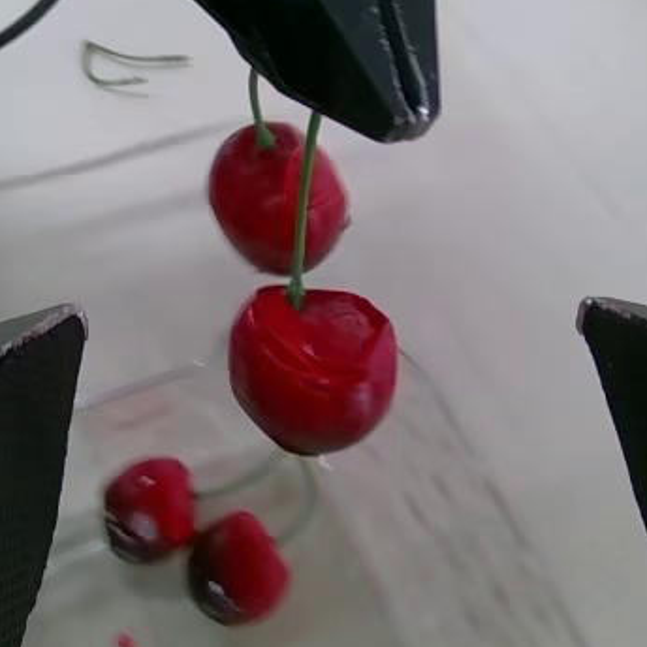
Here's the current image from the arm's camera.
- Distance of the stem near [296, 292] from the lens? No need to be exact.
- 5 in.
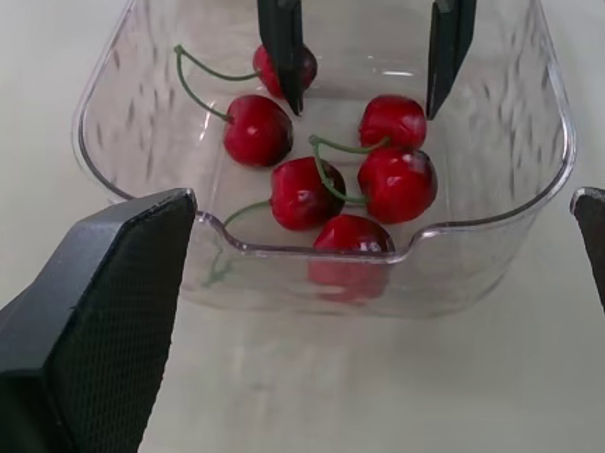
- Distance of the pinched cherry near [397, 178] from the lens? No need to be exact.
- 8 in.
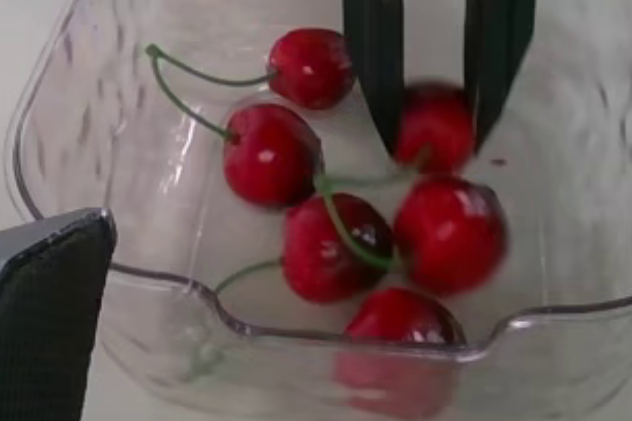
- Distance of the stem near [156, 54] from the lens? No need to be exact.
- 11 in.
